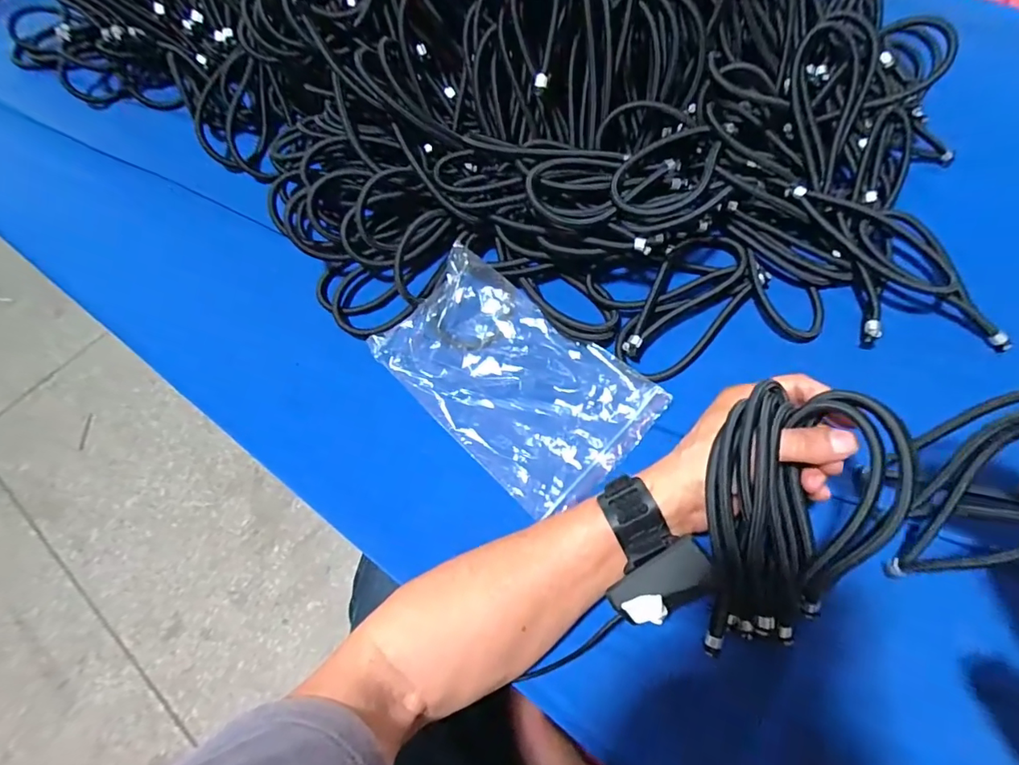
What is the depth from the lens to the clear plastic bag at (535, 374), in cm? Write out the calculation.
Opposite edges: (425, 299), (614, 469)
Real size across the view ≈ 22.0 cm
Size in the image = √((614 - 425)² + (469 - 299)²) = 254 px
Focal length ≈ 510 px
Depth = focal length × real size / size in the image = 510 × 22.0 / 254 = 44.2 cm
